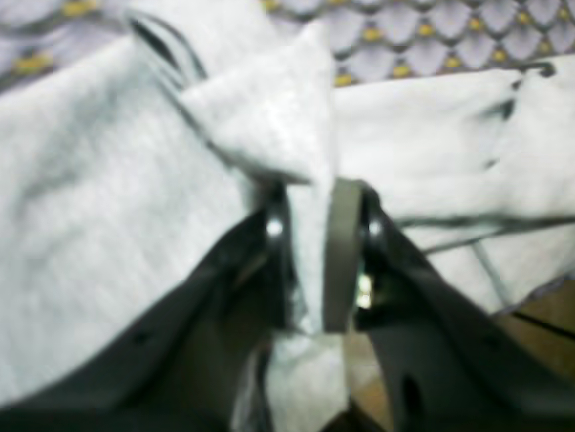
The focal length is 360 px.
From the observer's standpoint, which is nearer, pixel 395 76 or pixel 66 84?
pixel 66 84

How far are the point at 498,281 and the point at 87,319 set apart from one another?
221mm

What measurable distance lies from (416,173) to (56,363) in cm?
18.9

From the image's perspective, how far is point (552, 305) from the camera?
1063mm

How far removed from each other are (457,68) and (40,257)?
0.234m

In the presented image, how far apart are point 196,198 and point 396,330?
106mm

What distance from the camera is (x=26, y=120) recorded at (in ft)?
0.469

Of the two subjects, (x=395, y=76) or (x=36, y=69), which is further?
(x=395, y=76)

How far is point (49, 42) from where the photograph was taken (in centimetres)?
15.1

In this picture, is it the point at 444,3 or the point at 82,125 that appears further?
the point at 444,3

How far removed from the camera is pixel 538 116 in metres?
0.209

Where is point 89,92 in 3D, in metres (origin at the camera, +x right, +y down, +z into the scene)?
(-0.078, -0.049, 0.150)

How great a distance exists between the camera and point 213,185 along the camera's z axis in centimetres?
15.9

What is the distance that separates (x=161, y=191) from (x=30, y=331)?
0.079m

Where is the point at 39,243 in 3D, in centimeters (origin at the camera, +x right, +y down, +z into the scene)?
(-9.8, 1.1, 15.0)

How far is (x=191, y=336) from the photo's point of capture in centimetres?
6.4

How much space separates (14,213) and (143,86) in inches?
2.71

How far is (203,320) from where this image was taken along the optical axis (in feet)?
0.227

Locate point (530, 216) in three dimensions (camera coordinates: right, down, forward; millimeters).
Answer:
(149, 0, 209)

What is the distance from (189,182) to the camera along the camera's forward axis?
159 millimetres

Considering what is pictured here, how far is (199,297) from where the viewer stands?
2.92 inches
